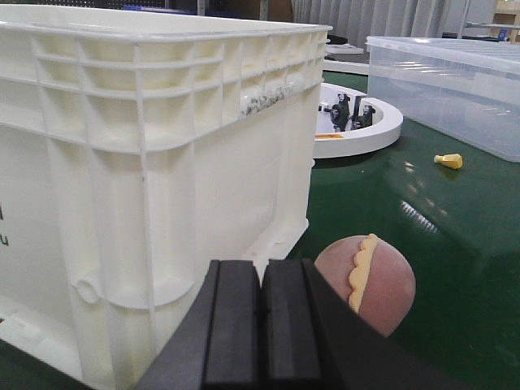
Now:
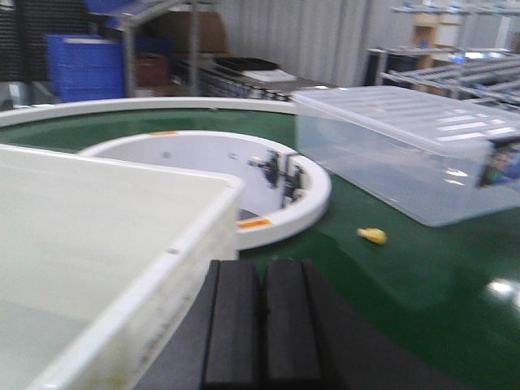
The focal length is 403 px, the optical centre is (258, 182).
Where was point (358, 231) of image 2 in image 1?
[433, 156]
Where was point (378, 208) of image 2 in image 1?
[454, 144]
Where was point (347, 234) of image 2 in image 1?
[419, 159]
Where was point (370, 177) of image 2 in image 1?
[446, 116]
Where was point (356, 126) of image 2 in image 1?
[436, 62]
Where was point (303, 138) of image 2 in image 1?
[374, 86]
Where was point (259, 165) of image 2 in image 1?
[328, 110]
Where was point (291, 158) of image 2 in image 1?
[361, 99]
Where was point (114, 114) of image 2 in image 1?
hidden
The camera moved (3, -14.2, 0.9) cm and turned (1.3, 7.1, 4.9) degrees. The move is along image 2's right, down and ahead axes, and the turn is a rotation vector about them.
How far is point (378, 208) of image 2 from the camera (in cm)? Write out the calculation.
Match in image 1: (454, 144)
Lens distortion: small
Corrected for the turn = (454, 144) rotated by (-1.3, -7.1, -4.9) degrees = (392, 141)
Disparity in y = 141 − 208 = -67 px
Pixels from centre = 141 − 182 = -41 px
Depth = (focal length × move down − pixels from centre × move ahead) / disparity = (403 × (-14.2) − (-41) × 0.9) / (-67) = (-5722.6 − (-36.9)) / (-67) = -5685.7 / (-67) = 84.9 cm
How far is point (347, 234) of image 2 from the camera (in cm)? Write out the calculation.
Match in image 1: (419, 159)
Lens distortion: small
Corrected for the turn = (419, 159) rotated by (-1.3, -7.1, -4.9) degrees = (361, 158)
Disparity in y = 158 − 234 = -76 px
Pixels from centre = 158 − 182 = -24 px
Depth = (focal length × move down − pixels from centre × move ahead) / disparity = (403 × (-14.2) − (-24) × 0.9) / (-76) = (-5722.6 − (-21.6)) / (-76) = -5701 / (-76) = 75.0 cm
